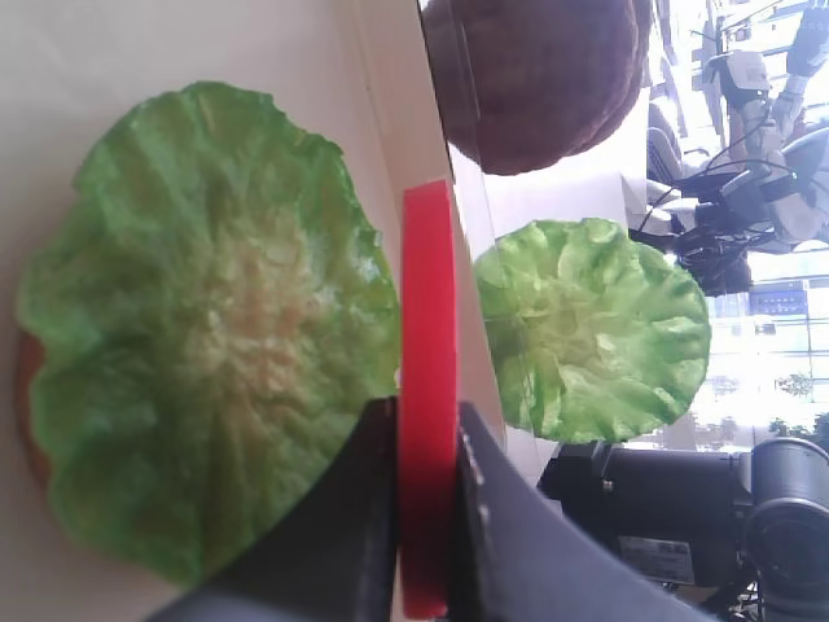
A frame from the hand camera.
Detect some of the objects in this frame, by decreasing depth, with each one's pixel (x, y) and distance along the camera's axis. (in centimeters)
- green lettuce leaf: [592, 333]; 30.2 cm
- brown burger patty: [551, 78]; 23.8 cm
- green lettuce leaf: [214, 311]; 14.3 cm
- brown burger patty: [31, 354]; 11.9 cm

